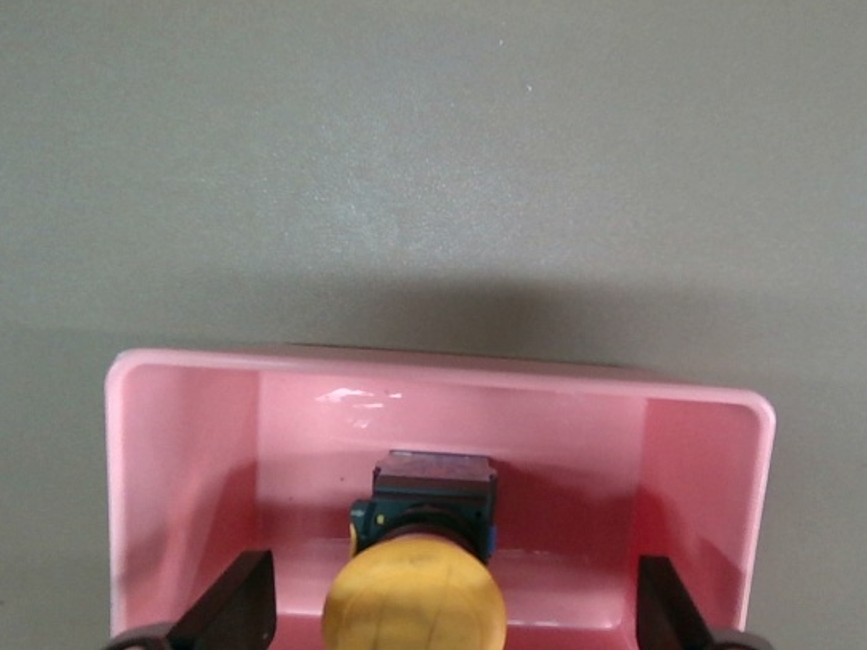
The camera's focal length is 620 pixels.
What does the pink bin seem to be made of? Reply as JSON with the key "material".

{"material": "plastic"}

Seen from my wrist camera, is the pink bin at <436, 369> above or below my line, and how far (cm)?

Up 5.7 cm

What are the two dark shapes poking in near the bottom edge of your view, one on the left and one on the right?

They look like the fingers of my own gripper.

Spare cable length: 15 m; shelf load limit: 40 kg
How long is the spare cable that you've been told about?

15 m

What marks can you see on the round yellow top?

It has faint, darker lines and smudges across its surface.

